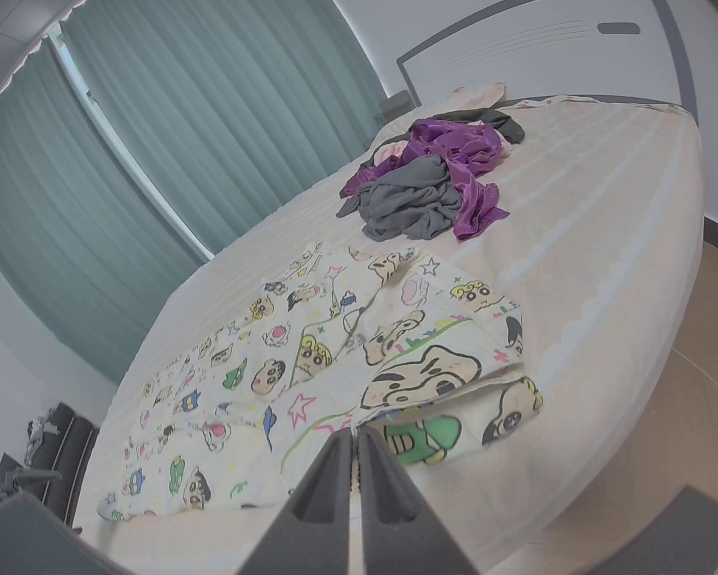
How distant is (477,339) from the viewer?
0.121 metres

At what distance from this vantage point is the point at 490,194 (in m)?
0.301

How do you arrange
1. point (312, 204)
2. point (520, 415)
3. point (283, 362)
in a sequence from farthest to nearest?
point (312, 204) > point (283, 362) > point (520, 415)

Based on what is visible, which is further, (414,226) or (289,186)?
(289,186)

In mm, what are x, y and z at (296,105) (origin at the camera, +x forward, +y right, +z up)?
(1333, -399, 1204)

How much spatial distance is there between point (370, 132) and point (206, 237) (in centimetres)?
138.4

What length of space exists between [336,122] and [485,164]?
58.91 inches

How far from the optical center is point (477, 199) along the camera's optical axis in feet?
0.960

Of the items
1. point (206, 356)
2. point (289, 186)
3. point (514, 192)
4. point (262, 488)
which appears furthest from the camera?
point (289, 186)

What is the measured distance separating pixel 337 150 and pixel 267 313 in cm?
157.6

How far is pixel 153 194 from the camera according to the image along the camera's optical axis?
114.9 cm

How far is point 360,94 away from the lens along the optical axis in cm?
146.8

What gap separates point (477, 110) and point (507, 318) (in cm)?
56.2

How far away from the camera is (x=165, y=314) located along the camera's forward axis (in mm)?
852

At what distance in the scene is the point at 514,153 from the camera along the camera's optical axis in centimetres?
40.6

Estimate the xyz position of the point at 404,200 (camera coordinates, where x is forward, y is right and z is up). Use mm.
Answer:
(308, 61, 116)

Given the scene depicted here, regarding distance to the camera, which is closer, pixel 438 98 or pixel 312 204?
pixel 312 204

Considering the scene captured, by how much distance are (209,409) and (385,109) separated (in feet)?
6.251

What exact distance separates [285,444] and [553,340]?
19.6 centimetres

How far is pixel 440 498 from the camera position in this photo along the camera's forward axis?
0.097 meters

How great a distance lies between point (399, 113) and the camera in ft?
4.611

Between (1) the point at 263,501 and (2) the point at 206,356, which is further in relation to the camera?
(2) the point at 206,356

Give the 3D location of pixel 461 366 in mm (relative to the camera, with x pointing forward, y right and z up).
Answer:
(111, 52, -39)
